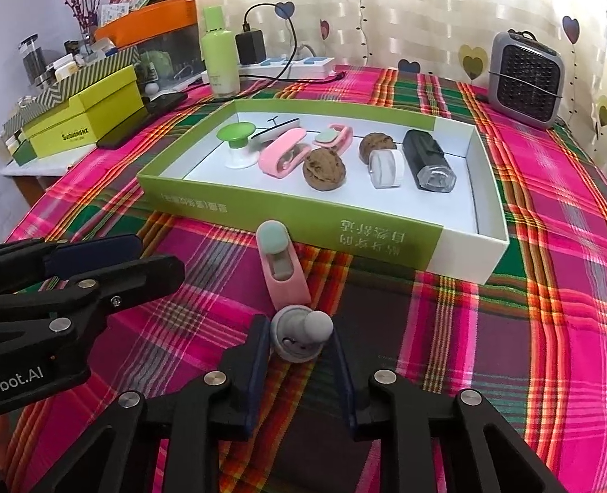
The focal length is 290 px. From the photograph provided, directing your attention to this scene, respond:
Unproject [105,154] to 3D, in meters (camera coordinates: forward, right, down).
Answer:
(0.315, -0.275, -0.131)

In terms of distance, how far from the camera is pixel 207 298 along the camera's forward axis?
0.494 feet

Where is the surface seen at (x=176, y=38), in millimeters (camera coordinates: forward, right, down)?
(463, -275, -464)

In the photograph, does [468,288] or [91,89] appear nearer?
[468,288]

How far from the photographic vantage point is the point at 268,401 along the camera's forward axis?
111 mm

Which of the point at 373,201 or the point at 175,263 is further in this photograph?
the point at 373,201

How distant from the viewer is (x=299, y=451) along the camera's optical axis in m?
0.096

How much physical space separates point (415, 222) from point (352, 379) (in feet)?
0.262

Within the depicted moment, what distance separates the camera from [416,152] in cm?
20.1

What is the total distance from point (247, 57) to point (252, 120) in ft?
0.897

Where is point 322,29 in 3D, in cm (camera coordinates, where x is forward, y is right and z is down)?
(46.3, 4.3, -44.4)

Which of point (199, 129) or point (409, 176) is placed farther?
point (199, 129)

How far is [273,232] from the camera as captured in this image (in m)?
0.149

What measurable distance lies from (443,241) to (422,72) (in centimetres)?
49.7

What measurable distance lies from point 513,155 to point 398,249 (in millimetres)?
218

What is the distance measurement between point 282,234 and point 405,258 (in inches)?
2.60

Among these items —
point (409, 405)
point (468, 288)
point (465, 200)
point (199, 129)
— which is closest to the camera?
point (409, 405)

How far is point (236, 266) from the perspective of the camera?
0.541 ft

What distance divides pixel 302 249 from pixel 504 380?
0.133 meters

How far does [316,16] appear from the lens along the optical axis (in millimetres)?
450

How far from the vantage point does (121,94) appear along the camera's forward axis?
1.265ft

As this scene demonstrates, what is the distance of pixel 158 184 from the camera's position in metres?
0.176

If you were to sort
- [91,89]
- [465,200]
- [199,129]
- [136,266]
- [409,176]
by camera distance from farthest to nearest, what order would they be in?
[91,89] > [199,129] > [409,176] > [465,200] > [136,266]
